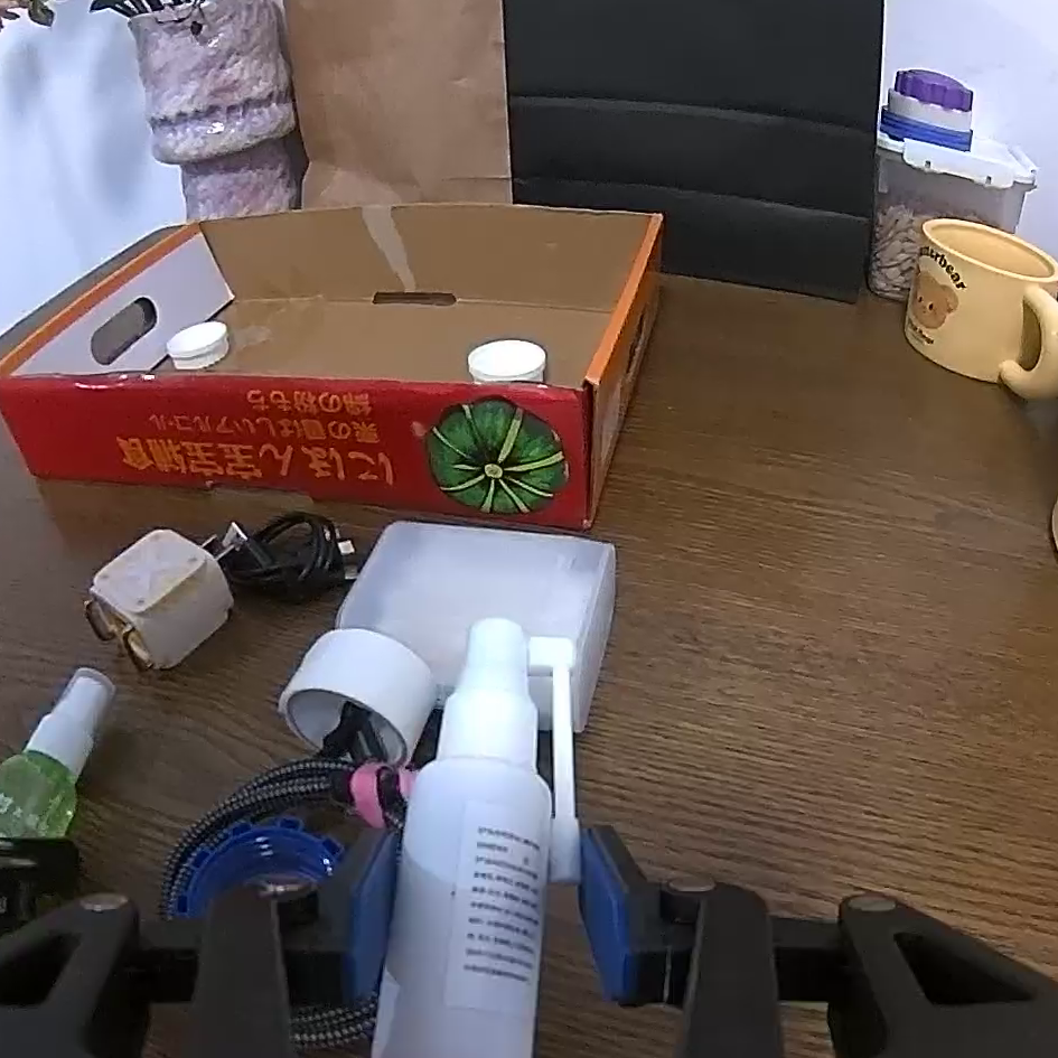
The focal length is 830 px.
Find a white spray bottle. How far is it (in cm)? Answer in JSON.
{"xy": [464, 947], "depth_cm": 12.2}
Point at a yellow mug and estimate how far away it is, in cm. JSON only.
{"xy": [986, 316], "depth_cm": 39.9}
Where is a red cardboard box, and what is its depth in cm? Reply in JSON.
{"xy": [339, 391], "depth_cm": 32.3}
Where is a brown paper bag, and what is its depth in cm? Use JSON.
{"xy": [395, 27], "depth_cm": 51.2}
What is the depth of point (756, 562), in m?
0.33
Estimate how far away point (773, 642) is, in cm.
30.1
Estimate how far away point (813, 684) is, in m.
0.29
